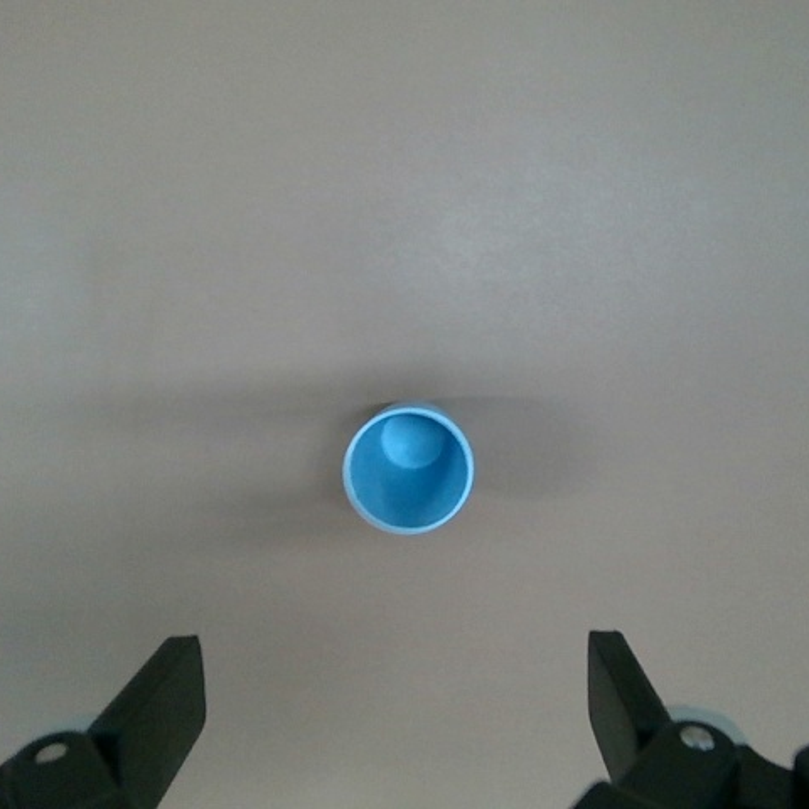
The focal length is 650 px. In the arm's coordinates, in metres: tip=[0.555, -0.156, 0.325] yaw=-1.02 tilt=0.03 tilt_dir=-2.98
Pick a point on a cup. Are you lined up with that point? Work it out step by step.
Cup: pixel (408, 471)
Where the gripper would land: (425, 424)
Gap right in the picture ≈ -0.013 m
Gap up in the picture ≈ -0.035 m
Picture right, in the arm's axes = (cos(yaw), sin(yaw)) = (cos(-1.02), sin(-1.02)) = (0.523, -0.852)
Picture up, in the arm's axes = (-sin(yaw), cos(yaw)) = (0.852, 0.523)
Move = gap right × picture right + gap up × picture up = -0.013 × (0.523, -0.852) + (-0.035) × (0.852, 0.523) = (-0.037, -0.007) m
New position = tip + move = (0.555, -0.156) + (-0.037, -0.007) = (0.518, -0.163) m
Length of the move = √((-0.037)² + (-0.007)²) = 0.038 m
Lined up (within 0.02 m)? 0.038 ≥ 0.02, so no
